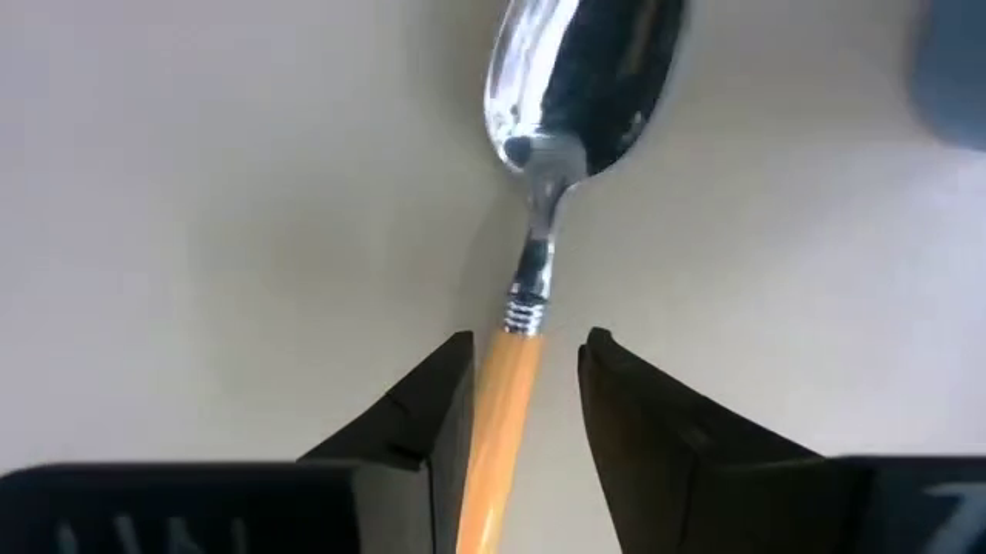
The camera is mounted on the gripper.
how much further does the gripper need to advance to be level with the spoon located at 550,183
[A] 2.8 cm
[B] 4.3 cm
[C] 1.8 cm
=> [A] 2.8 cm
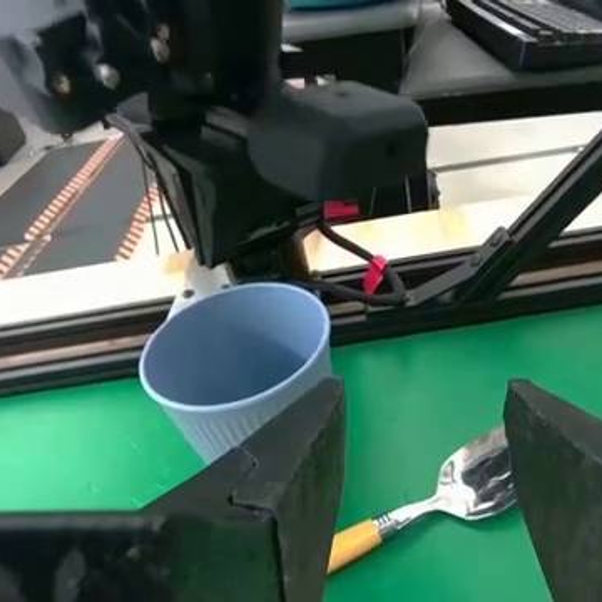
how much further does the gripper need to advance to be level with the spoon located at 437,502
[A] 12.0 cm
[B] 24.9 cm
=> [A] 12.0 cm
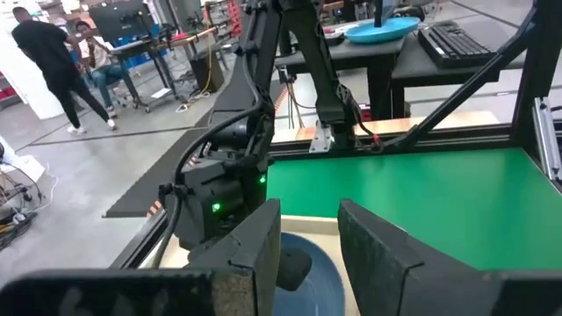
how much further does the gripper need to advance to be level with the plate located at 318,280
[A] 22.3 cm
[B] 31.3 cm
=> [A] 22.3 cm
